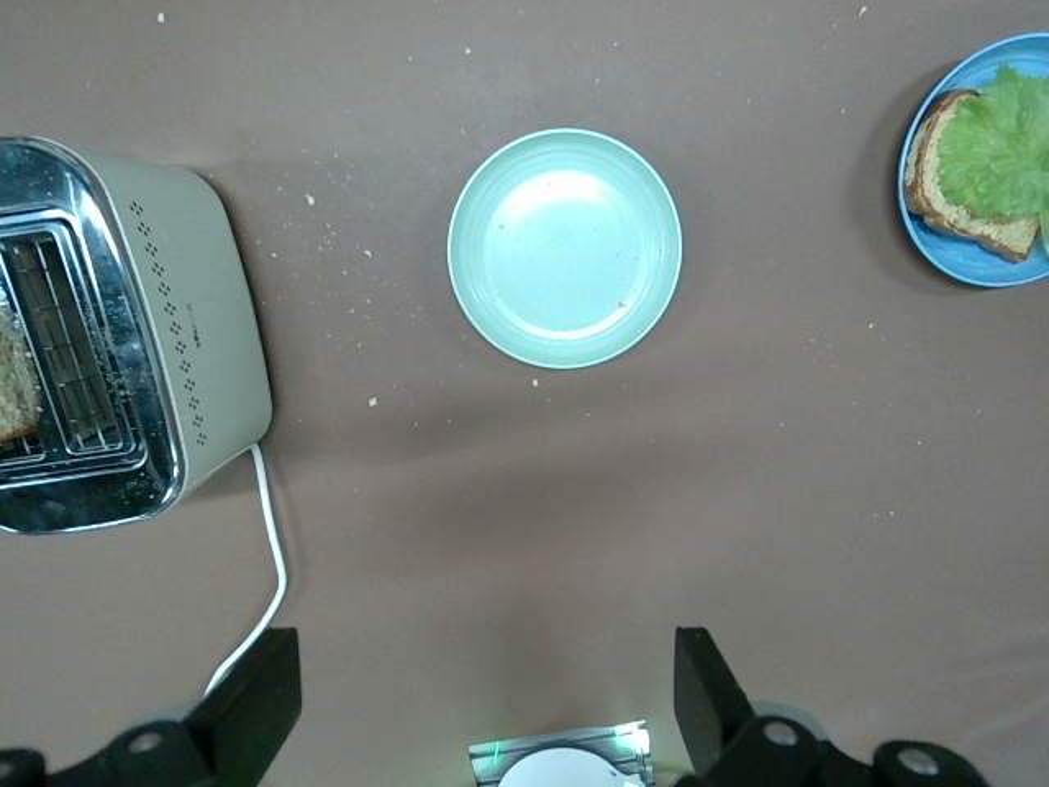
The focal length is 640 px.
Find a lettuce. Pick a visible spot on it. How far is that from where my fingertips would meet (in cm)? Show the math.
Where the fingertips would meet: pixel (489, 640), depth ≈ 16.4 cm
Lettuce: pixel (995, 138), depth ≈ 50.5 cm
Forward = object depth - fingertip depth = 50.5 - 16.4 = 34.1 cm
Right of the fingertips ≈ 38.4 cm
Down from the fingertips ≈ -27.2 cm
Total distance = √(forward² + right² + down²) = √(34.1² + 38.4² + (-27.2)²) = 58.1 cm
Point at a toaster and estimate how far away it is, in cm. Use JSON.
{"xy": [125, 295], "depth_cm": 38.6}
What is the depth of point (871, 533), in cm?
62.8
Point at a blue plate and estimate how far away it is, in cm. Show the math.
Location: (566, 228)
Edges: (564, 130), (564, 368)
Apparent size = 368 - 130 = 238 px
Actual size ≈ 19.8 cm
Depth = focal length · actual size / apparent size = 640 · 19.8 / 238 = 53.2 cm
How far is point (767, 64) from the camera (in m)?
0.524
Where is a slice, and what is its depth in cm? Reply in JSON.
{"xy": [1010, 238], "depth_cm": 53.2}
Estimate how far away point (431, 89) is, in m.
0.524
